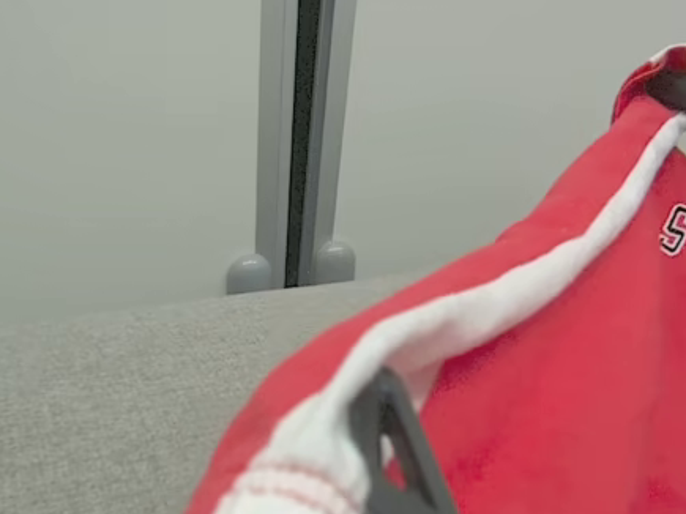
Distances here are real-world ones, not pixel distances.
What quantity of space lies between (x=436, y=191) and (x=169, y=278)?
0.256m

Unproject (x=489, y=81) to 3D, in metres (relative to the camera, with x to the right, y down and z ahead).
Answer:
(0.129, -0.154, 0.696)

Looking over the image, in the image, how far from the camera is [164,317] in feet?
1.083

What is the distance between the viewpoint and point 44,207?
23.38 inches

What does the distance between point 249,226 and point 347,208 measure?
9.3 centimetres

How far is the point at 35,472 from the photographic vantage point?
22.5cm

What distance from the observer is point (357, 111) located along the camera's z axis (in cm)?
66.6

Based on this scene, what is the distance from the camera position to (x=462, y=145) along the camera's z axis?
71.6 centimetres

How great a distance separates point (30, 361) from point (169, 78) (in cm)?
34.3

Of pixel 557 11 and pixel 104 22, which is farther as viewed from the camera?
pixel 557 11

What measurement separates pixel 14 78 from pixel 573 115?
19.10 inches

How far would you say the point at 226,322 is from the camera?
327 millimetres

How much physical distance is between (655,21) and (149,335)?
0.607 metres

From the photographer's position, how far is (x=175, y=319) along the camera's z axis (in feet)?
1.083

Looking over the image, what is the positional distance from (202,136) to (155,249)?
0.101 meters

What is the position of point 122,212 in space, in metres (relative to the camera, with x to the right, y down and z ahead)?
(-0.173, -0.034, 0.616)

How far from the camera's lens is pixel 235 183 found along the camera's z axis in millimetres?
643

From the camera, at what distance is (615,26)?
717mm

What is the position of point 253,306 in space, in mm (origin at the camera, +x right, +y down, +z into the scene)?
(-40, 23, 345)

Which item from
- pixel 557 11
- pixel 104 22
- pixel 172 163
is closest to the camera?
pixel 104 22

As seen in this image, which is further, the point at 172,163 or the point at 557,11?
the point at 557,11

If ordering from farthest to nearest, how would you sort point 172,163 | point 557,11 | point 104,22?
point 557,11
point 172,163
point 104,22
